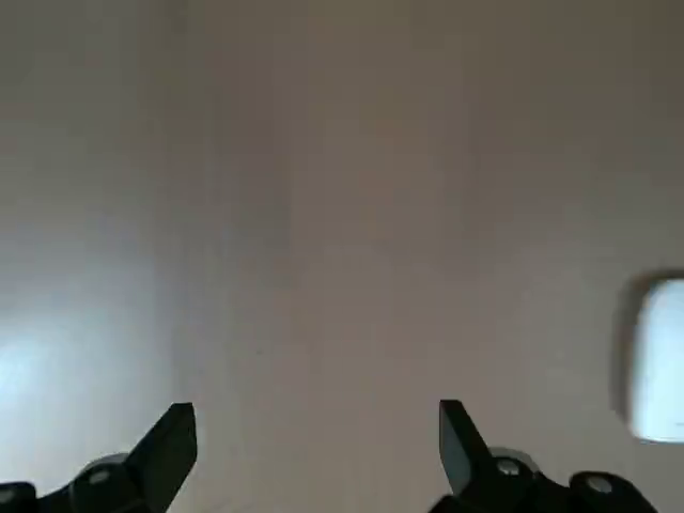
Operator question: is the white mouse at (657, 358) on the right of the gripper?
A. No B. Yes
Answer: B
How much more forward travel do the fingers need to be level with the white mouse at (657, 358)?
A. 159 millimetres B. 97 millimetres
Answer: B
